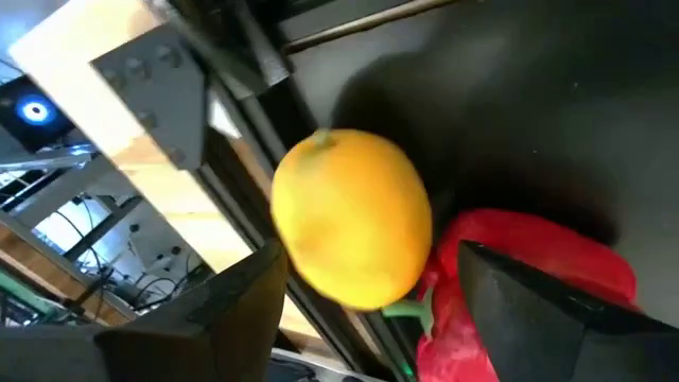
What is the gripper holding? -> Nothing clearly gripped
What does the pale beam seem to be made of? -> The pale beam seems to be made of wood.
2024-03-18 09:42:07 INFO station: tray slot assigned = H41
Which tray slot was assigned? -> The assigned tray slot was H41.
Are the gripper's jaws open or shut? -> The gripper's jaws are open.
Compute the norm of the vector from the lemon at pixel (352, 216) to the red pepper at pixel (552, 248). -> Around 7.1 cm
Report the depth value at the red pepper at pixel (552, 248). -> Around 11.7 cm
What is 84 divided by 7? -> 12
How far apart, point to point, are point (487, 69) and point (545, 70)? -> Around 1.6 cm
